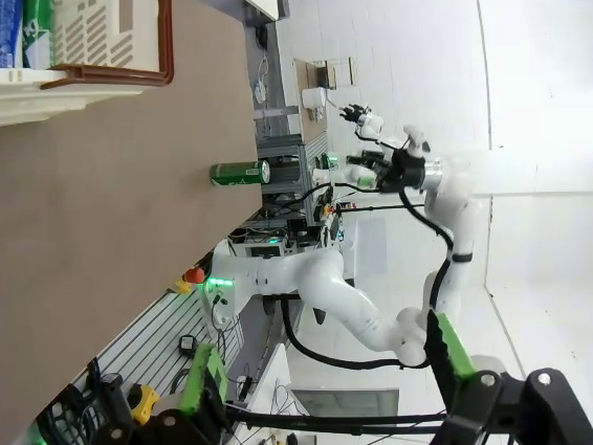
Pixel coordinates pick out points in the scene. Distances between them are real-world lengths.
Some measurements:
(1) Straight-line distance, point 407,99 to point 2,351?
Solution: 432.2 centimetres.
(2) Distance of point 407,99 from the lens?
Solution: 403.6 centimetres.
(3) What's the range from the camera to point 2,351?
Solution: 31.8 centimetres.
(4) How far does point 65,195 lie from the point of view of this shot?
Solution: 44.2 centimetres.
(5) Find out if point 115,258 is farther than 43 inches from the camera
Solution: No.
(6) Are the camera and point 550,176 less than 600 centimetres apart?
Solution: Yes.
